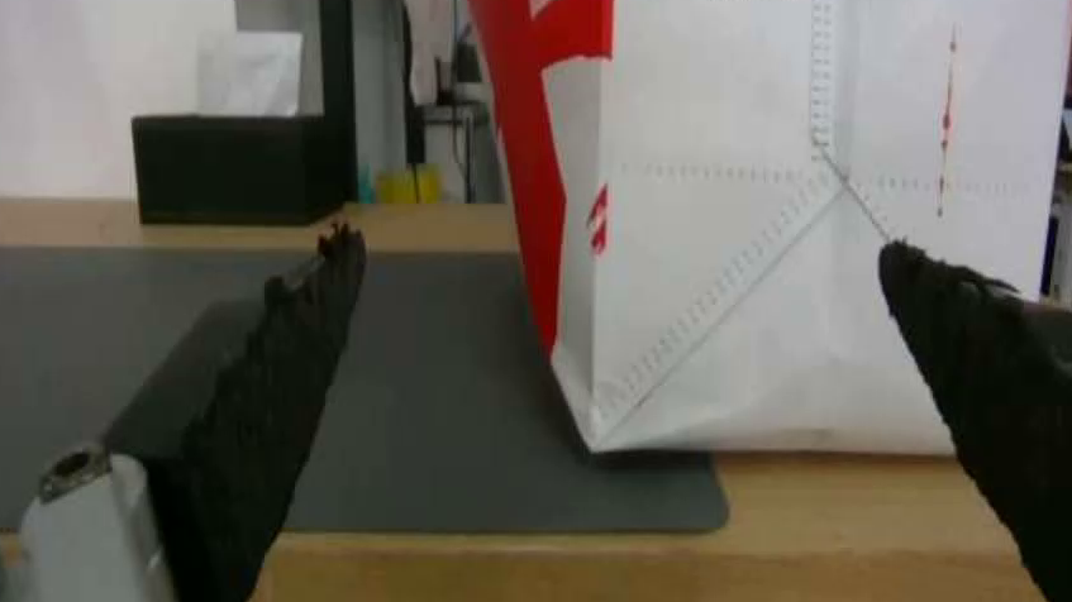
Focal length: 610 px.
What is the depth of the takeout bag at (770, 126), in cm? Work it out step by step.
Actual size ≈ 26.0 cm
Opposite edges: (498, 126), (1059, 126)
Size in pixels = 1059 - 498 = 561 px
Distance = focal length · actual size / size in pixels = 610 · 26.0 / 561 = 28.3 cm
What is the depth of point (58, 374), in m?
0.360
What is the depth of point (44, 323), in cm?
42.4
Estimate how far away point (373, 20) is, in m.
1.157
